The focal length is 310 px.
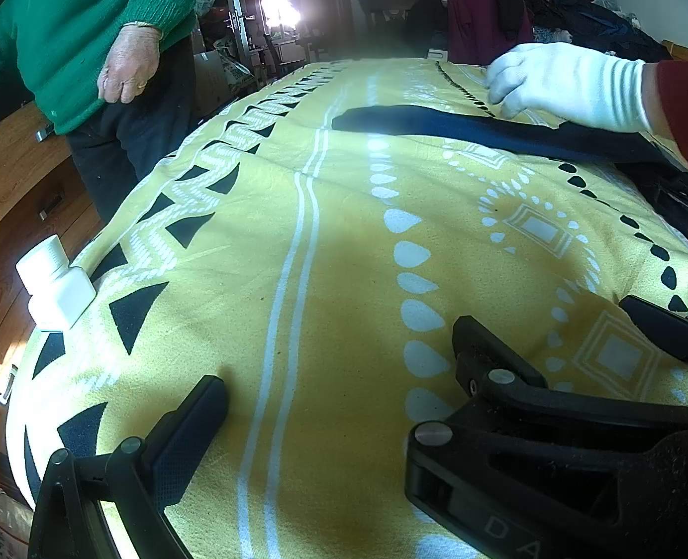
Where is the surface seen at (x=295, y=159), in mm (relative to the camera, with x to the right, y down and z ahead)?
(-56, -138, 333)

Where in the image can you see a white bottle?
(56, 283)

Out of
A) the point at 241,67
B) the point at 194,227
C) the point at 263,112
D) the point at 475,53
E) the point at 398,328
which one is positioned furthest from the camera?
the point at 241,67

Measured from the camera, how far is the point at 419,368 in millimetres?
123

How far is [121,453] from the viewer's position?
6.4cm

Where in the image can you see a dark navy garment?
(459, 126)

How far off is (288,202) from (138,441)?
21.6cm

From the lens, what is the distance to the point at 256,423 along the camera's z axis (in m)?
0.116

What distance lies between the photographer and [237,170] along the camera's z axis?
1.164 ft

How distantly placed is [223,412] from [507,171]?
27.2cm

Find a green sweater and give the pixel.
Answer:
(86,25)

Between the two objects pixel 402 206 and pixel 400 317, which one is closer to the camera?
pixel 400 317

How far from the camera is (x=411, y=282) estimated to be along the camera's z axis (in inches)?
6.19

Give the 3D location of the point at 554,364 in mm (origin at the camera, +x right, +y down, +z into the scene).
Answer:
(88, 35, 103)

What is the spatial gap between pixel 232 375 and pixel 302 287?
6.2 cm

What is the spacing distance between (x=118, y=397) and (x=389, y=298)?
0.547ft

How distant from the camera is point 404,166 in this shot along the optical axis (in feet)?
0.858

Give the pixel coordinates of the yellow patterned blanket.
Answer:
[309,269]

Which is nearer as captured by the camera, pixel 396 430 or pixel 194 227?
pixel 396 430

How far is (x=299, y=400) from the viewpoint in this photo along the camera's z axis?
0.400ft

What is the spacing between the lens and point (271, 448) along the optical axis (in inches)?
4.19
